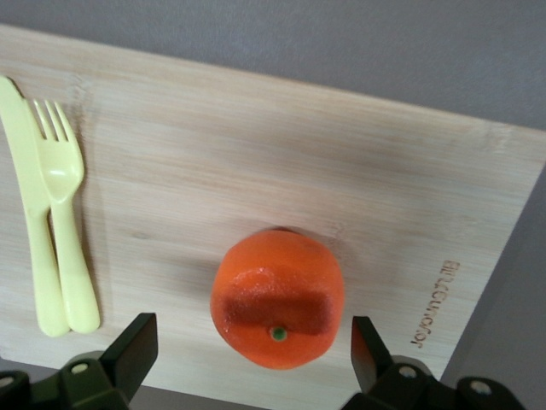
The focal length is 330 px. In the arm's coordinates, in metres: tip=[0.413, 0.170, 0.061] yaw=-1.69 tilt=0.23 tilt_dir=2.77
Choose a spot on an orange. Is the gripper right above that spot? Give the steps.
Orange: at (277, 296)
Where the gripper would land: (255, 331)
Gap right in the image ≈ 0.012 m
Gap up in the image ≈ 0.020 m
Image right, in the arm's axes = (cos(yaw), sin(yaw)) = (cos(-1.69), sin(-1.69)) = (-0.119, -0.993)
Image up, in the arm's axes = (-sin(yaw), cos(yaw)) = (0.993, -0.119)
Move = gap right × image right + gap up × image up = 0.012 × (-0.119, -0.993) + 0.020 × (0.993, -0.119) = (0.018, -0.014) m
Goal = tip + move = (0.413, 0.170) + (0.018, -0.014) = (0.431, 0.156) m
Length of the move = √(0.018² + (-0.014)²) = 0.023 m
Lined up (within 0.02 m)? 0.023 ≥ 0.02, so no
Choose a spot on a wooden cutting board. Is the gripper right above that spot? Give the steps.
Wooden cutting board: at (206, 155)
Where the gripper would land: (255, 331)
Gap right in the image ≈ -0.031 m
Gap up in the image ≈ 0.081 m
Image right, in the arm's axes = (cos(yaw), sin(yaw)) = (cos(-1.69), sin(-1.69)) = (-0.119, -0.993)
Image up, in the arm's axes = (-sin(yaw), cos(yaw)) = (0.993, -0.119)
Move = gap right × image right + gap up × image up = -0.031 × (-0.119, -0.993) + 0.081 × (0.993, -0.119) = (0.084, 0.021) m
Goal = tip + move = (0.413, 0.170) + (0.084, 0.021) = (0.497, 0.191) m
Length of the move = √(0.084² + 0.021²) = 0.087 m
Lined up (within 0.02 m)? 0.087 ≥ 0.02, so no
